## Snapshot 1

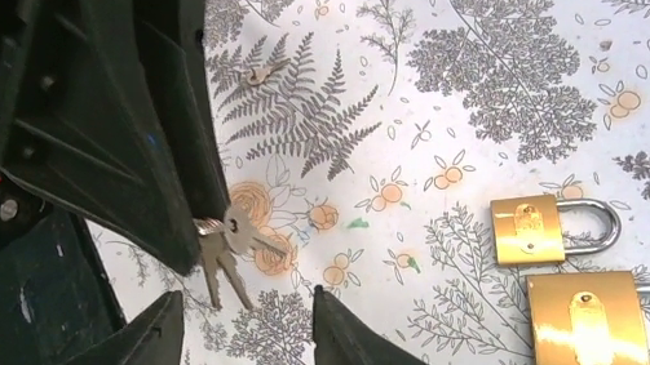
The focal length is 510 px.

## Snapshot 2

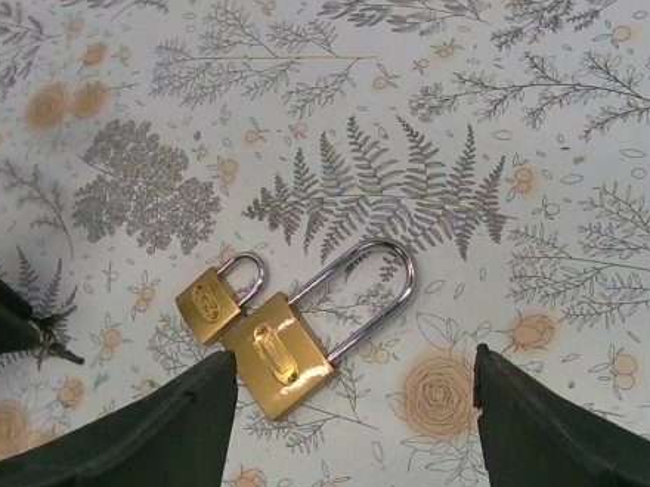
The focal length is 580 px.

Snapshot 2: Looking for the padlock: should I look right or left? Left
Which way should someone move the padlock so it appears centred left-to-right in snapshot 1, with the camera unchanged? Left
